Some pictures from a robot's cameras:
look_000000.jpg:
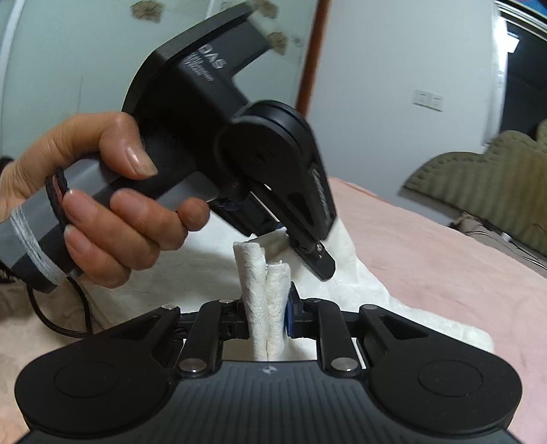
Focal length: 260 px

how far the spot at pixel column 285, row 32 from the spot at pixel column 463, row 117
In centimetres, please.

113.5cm.

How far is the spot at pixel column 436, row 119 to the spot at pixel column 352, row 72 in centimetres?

59.7cm.

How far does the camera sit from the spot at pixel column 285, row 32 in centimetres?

124.9cm.

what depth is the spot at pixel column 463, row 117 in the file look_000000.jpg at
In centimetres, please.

106.1cm.

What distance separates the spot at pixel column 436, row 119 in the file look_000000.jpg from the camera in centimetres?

116.0cm.

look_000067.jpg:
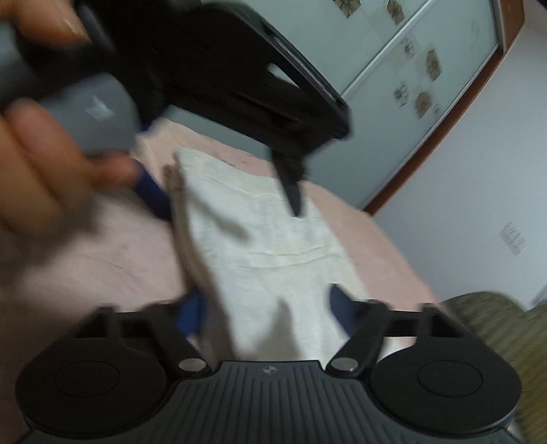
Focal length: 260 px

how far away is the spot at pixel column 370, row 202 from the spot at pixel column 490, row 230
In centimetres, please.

81.7cm.

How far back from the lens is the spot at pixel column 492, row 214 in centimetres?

109.9cm.

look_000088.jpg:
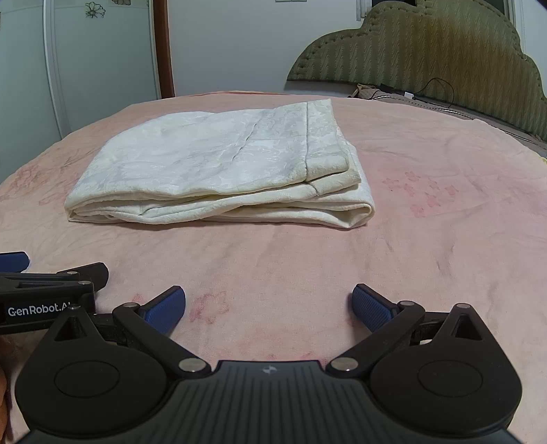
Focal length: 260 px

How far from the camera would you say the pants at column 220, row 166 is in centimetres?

22.1cm.

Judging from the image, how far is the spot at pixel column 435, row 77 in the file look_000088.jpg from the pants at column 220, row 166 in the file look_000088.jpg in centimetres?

151.0cm.

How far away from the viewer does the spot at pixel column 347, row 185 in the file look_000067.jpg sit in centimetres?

133.5cm.

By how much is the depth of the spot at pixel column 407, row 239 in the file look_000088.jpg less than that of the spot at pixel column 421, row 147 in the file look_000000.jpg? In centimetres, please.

106.4cm.

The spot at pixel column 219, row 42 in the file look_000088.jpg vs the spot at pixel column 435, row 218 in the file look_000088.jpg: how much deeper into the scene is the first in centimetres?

102.7cm.

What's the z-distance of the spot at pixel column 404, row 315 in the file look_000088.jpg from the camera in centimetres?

8.0cm.

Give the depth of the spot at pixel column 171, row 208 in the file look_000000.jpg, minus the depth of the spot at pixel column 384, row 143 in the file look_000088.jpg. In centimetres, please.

-21.4cm.

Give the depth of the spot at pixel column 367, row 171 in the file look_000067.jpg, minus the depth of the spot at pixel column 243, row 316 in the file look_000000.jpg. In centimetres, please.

123.9cm.

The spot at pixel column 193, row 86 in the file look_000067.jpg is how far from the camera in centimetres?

10.4cm.

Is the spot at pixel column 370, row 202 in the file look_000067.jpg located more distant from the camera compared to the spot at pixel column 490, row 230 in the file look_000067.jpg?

Yes.

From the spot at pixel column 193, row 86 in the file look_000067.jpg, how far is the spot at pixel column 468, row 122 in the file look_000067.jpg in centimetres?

183.2cm.

